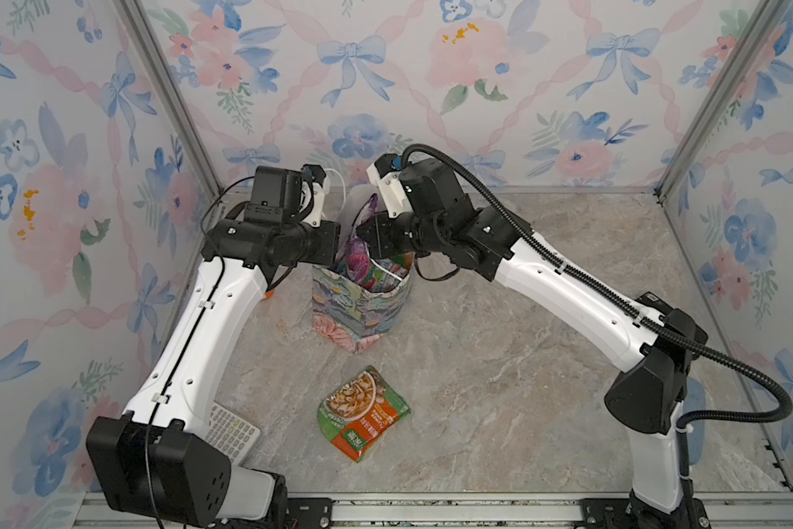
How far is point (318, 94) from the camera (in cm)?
105.9
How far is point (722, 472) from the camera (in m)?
0.809
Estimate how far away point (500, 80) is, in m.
1.038
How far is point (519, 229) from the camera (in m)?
0.559
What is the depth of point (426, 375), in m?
0.918
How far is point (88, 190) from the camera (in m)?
0.779
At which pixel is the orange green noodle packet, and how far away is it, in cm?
(359, 411), 86.2 cm
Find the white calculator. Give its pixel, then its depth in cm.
(229, 433), 83.4 cm
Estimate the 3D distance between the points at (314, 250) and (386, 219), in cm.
11.7
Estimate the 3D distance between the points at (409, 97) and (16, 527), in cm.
98.9
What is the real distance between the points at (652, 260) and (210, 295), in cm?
98.3
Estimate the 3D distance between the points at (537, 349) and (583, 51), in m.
0.626
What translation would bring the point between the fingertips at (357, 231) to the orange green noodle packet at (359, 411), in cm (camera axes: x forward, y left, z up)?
10.3, 0.9, -32.8
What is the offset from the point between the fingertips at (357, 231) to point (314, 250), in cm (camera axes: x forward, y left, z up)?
-7.1, 5.5, -3.0
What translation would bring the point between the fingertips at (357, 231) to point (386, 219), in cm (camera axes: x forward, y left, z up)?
-9.0, -5.2, 1.5
